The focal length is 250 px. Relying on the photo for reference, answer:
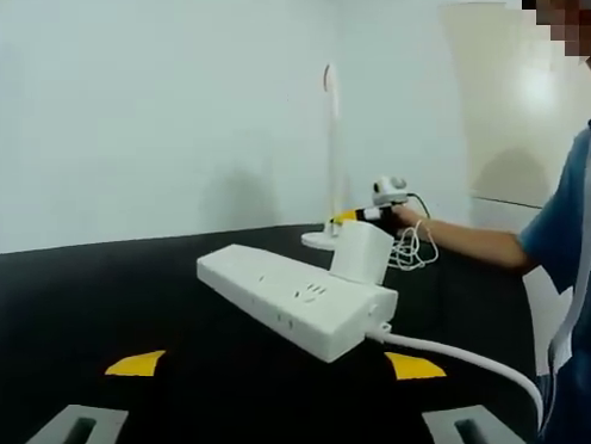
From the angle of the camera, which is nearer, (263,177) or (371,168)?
(263,177)

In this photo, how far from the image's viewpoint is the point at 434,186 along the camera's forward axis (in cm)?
72.9

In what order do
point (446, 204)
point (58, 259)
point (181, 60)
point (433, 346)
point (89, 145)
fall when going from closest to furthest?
1. point (433, 346)
2. point (58, 259)
3. point (89, 145)
4. point (181, 60)
5. point (446, 204)

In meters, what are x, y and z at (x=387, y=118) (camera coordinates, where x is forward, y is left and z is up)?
(0.828, -0.342, 0.379)

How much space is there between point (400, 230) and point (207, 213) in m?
0.474

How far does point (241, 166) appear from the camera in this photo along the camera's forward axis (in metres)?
0.676

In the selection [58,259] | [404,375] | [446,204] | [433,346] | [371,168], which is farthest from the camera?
[371,168]

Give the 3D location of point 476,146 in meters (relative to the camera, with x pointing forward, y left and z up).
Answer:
(0.601, -0.555, 0.239)

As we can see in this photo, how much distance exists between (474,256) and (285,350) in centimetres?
47.8

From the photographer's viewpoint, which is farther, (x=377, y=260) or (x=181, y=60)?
(x=181, y=60)

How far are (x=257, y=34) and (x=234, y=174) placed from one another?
49.1cm

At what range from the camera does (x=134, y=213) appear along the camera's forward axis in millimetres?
481

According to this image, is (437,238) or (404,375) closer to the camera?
(404,375)

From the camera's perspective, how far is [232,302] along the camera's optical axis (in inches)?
9.24

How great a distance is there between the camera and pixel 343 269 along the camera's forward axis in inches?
9.05

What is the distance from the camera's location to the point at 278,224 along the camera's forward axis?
2.603 ft

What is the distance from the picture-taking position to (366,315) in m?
0.155

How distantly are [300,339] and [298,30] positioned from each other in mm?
1020

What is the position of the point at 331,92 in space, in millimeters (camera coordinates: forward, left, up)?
(566, -95, 322)

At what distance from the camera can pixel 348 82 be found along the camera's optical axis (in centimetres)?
93.0

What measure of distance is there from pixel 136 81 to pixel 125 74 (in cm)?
3.6

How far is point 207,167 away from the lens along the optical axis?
60.6 centimetres

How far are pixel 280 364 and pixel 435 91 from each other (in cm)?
89.5
